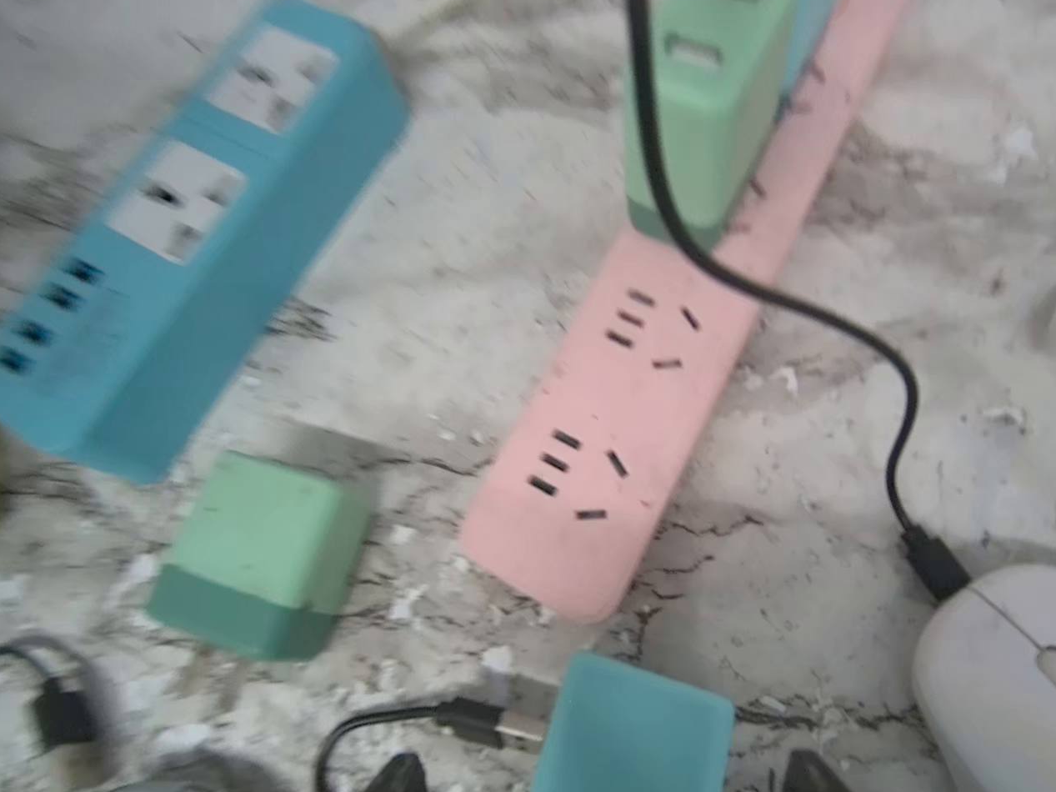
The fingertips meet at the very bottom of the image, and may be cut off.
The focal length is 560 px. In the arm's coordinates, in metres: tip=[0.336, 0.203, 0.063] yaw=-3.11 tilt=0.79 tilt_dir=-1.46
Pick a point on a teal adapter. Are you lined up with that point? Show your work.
Teal adapter: pixel (623, 779)
Where the gripper would land, going straight down: (601, 763)
Gap right in the image ≈ 0.005 m
Gap up in the image ≈ -0.003 m
Image right, in the arm's axes = (cos(yaw), sin(yaw)) = (cos(-3.11), sin(-3.11)) = (-1.000, -0.032)
Image up, in the arm's axes = (-sin(yaw), cos(yaw)) = (0.032, -1.000)
Move = gap right × image right + gap up × image up = 0.005 × (-1.000, -0.032) + (-0.003) × (0.032, -1.000) = (-0.005, 0.003) m
New position = tip + move = (0.336, 0.203) + (-0.005, 0.003) = (0.331, 0.206) m
Distance to move = √((-0.005)² + 0.003²) = 0.006 m
Lined up (within 0.02 m)? 0.006 < 0.02, so yes
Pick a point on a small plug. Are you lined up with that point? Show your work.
Small plug: pixel (935, 566)
Where the gripper would land, going straight down: (601, 763)
Gap right in the image ≈ 0.086 m
Gap up in the image ≈ 0.042 m
Image right, in the arm's axes = (cos(yaw), sin(yaw)) = (cos(-3.11), sin(-3.11)) = (-1.000, -0.032)
Image up, in the arm's axes = (-sin(yaw), cos(yaw)) = (0.032, -1.000)
Move = gap right × image right + gap up × image up = 0.086 × (-1.000, -0.032) + 0.042 × (0.032, -1.000) = (-0.085, -0.045) m
New position = tip + move = (0.336, 0.203) + (-0.085, -0.045) = (0.251, 0.158) m
Distance to move = √((-0.085)² + (-0.045)²) = 0.096 m
Lined up (within 0.02 m)? 0.096 ≥ 0.02, so no
